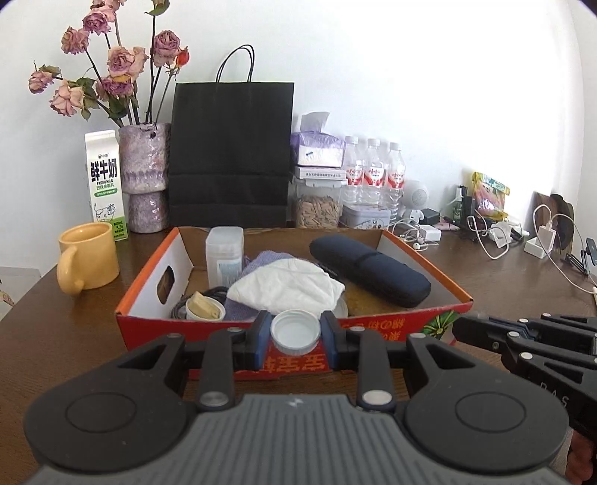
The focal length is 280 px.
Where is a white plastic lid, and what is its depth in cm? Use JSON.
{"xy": [295, 331], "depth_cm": 12.9}
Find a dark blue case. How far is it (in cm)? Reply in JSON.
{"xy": [369, 270], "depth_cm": 27.1}
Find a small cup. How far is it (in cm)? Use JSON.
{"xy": [205, 309], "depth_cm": 25.8}
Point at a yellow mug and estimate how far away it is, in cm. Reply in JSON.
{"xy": [87, 259], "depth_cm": 31.3}
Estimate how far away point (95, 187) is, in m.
0.44
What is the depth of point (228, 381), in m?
0.07
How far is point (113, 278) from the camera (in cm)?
36.3
